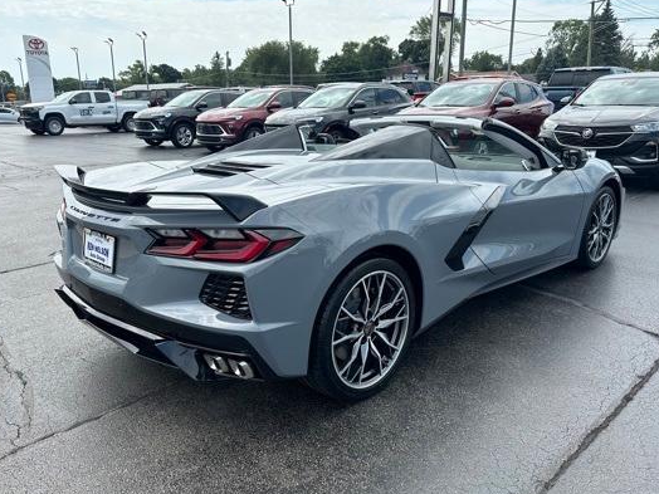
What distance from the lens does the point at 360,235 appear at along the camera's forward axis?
2.78 meters

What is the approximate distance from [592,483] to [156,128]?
1607 centimetres

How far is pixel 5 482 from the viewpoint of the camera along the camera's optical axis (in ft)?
7.83

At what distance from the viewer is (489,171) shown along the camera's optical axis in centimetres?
394

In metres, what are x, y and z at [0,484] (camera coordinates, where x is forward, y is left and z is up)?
(2.37, 1.34, -0.97)

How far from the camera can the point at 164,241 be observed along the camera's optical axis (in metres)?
2.53

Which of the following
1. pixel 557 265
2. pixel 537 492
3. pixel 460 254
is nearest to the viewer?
pixel 537 492

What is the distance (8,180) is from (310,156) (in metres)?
9.39

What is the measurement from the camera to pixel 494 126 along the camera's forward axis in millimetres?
4298

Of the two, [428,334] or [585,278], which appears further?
[585,278]

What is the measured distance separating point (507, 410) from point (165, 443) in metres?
1.65

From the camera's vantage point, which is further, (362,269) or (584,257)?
(584,257)

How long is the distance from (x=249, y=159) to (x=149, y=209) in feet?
3.82

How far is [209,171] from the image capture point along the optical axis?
3.36 metres

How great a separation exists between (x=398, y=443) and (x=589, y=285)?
2.80 metres

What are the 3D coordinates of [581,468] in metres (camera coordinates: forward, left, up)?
(2.52, -1.06, -0.93)

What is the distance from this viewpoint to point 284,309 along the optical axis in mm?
2525

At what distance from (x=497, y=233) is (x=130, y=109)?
927 inches

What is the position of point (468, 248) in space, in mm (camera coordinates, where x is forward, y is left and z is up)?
(3535, -812, -9)

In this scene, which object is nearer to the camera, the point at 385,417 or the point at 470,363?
the point at 385,417

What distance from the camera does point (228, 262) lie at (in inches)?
96.1

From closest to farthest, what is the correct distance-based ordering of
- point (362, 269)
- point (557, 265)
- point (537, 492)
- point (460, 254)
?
1. point (537, 492)
2. point (362, 269)
3. point (460, 254)
4. point (557, 265)

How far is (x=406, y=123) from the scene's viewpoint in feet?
13.5
